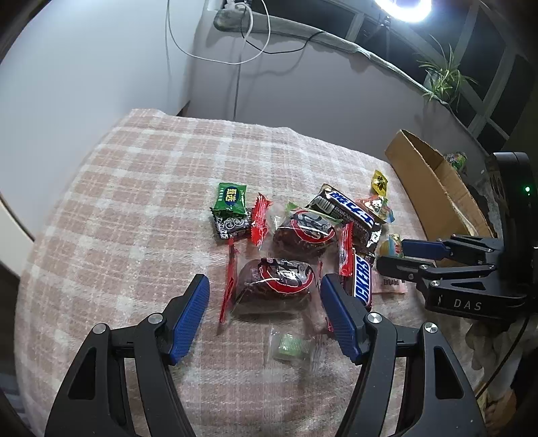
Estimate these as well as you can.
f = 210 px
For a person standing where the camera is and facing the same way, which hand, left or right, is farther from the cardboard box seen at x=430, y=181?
left
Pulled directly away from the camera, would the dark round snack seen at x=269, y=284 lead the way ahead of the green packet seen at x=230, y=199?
no
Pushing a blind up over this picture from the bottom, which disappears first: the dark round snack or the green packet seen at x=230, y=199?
the dark round snack
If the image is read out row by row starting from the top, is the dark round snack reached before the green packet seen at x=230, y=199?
no
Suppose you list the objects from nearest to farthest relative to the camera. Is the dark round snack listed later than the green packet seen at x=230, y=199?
no
